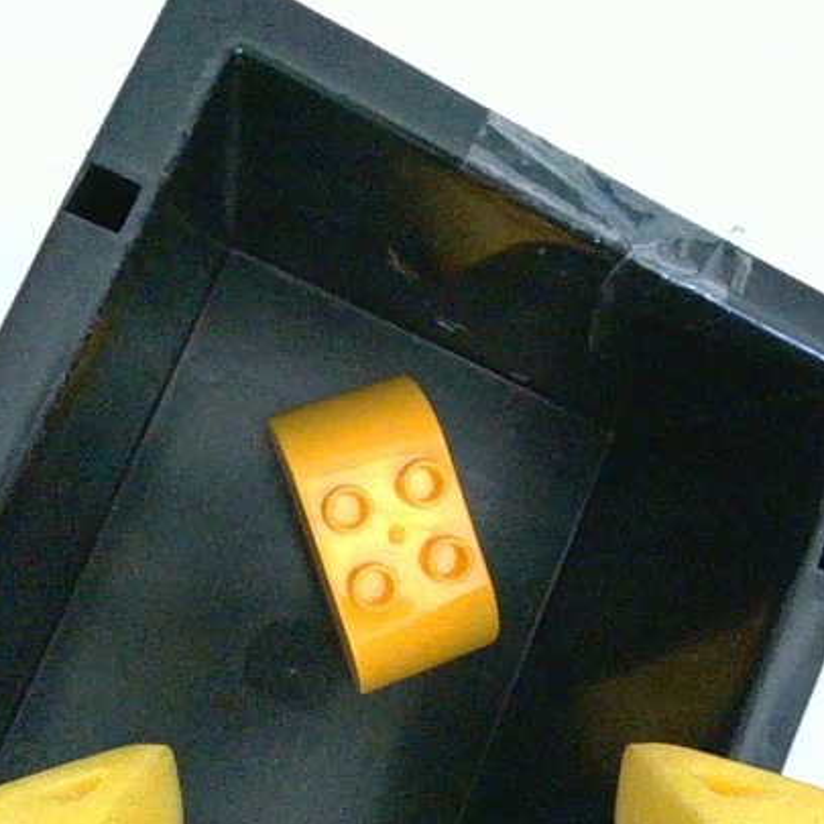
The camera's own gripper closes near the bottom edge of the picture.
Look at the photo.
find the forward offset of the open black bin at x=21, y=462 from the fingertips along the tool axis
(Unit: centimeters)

about 2.0 centimeters

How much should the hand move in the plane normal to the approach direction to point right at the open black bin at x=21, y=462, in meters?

left 0.046 meters; up 0.032 meters

